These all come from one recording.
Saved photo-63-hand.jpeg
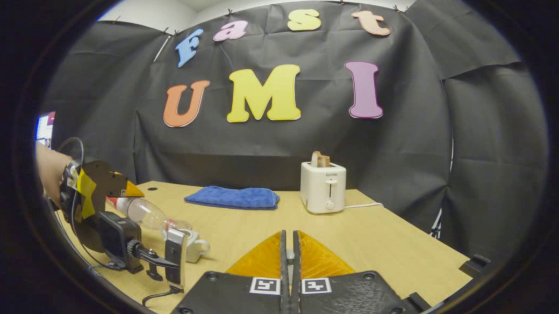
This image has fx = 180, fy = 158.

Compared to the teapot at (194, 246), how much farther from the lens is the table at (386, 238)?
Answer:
75 millimeters
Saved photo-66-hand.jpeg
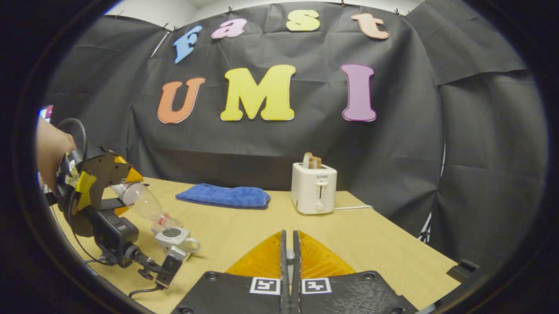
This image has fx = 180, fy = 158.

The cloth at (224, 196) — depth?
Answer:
631 millimeters
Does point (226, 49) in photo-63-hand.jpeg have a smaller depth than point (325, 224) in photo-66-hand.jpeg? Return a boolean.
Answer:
false
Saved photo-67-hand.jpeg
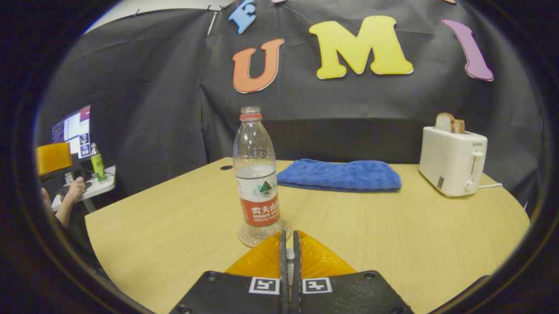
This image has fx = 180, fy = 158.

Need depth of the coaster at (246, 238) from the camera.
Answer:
260 millimeters
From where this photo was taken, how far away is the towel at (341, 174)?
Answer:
463 millimeters
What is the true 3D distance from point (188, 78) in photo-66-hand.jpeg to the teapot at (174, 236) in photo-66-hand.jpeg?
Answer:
990 millimeters
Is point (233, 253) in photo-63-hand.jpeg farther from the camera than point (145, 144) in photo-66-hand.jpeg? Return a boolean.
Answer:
false
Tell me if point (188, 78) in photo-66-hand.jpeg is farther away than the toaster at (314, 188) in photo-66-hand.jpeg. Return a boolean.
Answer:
true
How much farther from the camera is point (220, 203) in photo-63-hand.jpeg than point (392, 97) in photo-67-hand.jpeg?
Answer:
135 millimeters
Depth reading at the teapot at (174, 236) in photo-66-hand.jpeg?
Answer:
261 millimeters
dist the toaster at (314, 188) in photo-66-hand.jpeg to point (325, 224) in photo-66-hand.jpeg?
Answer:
135 millimeters
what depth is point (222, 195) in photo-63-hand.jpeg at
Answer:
653 millimeters
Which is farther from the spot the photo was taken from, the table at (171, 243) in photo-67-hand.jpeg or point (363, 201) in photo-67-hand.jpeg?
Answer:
point (363, 201) in photo-67-hand.jpeg
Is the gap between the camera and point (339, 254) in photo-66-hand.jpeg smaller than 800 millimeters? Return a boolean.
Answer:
true
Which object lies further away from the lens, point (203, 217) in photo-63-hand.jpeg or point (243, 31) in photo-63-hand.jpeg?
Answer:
point (243, 31) in photo-63-hand.jpeg
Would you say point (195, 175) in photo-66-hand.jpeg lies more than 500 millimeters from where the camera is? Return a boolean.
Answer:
true
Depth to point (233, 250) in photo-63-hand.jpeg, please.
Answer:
327 millimeters
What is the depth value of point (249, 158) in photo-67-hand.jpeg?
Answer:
225 millimeters
